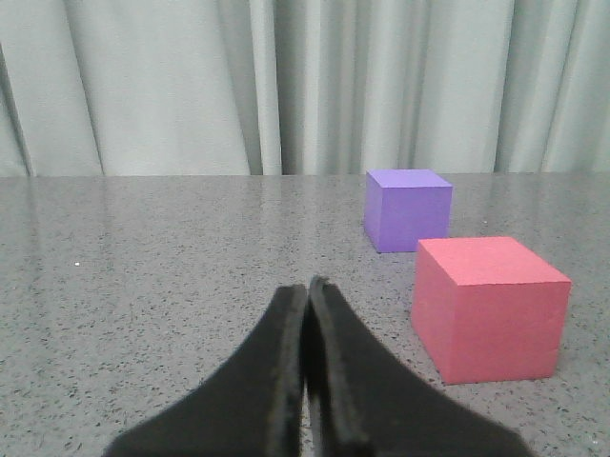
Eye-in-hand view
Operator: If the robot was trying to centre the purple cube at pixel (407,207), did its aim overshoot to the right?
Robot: no
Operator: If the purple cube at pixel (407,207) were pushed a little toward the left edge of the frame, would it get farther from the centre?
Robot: no
